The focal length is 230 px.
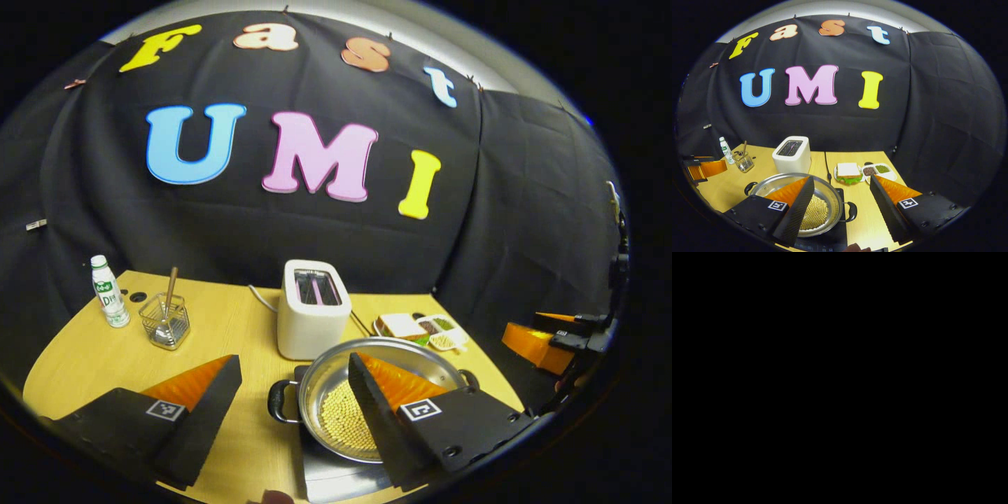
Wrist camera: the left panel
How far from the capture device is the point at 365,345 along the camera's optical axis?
0.328m

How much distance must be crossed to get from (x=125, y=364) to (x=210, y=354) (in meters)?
0.201

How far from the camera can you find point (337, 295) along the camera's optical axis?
442 mm

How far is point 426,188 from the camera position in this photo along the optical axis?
818 millimetres

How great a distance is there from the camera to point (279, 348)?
16.60 inches

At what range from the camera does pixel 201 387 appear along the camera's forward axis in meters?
0.080

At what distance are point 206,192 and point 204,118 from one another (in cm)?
29.7

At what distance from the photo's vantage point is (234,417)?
24.7 centimetres

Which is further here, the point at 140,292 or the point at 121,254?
the point at 121,254

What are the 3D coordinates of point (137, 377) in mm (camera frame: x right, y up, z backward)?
(-360, -279, -230)

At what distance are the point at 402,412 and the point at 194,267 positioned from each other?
82.2 centimetres

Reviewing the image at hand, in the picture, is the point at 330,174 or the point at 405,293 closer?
the point at 330,174

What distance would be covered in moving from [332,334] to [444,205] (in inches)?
30.99

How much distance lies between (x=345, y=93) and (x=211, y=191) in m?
0.610

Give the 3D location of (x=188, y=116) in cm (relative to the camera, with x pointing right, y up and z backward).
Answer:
(-44.0, 51.0, -47.5)

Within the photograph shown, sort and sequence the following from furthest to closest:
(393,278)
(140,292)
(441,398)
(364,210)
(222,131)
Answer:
(393,278) > (364,210) > (222,131) > (140,292) > (441,398)

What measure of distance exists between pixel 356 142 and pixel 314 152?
158 mm

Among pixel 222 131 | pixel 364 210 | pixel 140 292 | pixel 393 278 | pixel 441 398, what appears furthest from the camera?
pixel 393 278

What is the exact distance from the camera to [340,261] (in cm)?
84.6

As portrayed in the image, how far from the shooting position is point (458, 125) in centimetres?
74.6

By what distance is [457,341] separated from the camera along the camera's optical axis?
518 mm

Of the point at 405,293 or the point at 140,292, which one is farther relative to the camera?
the point at 405,293

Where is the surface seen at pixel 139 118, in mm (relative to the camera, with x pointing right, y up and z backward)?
(-628, 540, -396)
